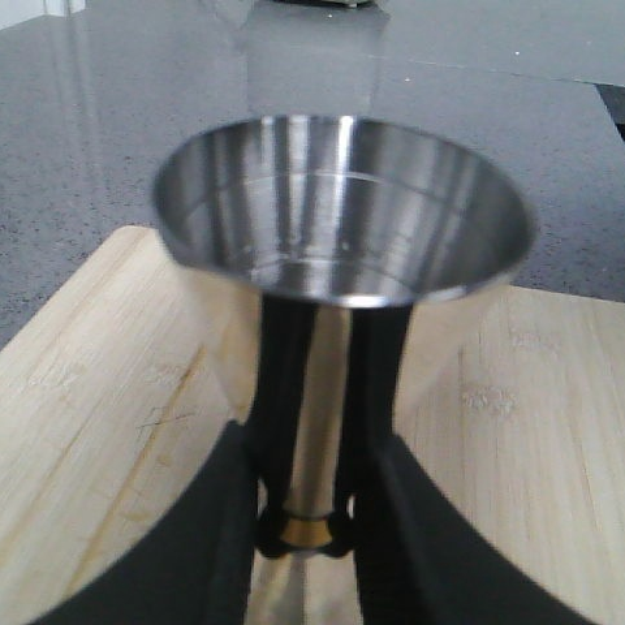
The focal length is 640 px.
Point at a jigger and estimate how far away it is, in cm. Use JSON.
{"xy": [341, 246], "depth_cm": 10.5}
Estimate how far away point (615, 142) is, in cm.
54.2
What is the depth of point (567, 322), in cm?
29.0
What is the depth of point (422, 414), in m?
0.236
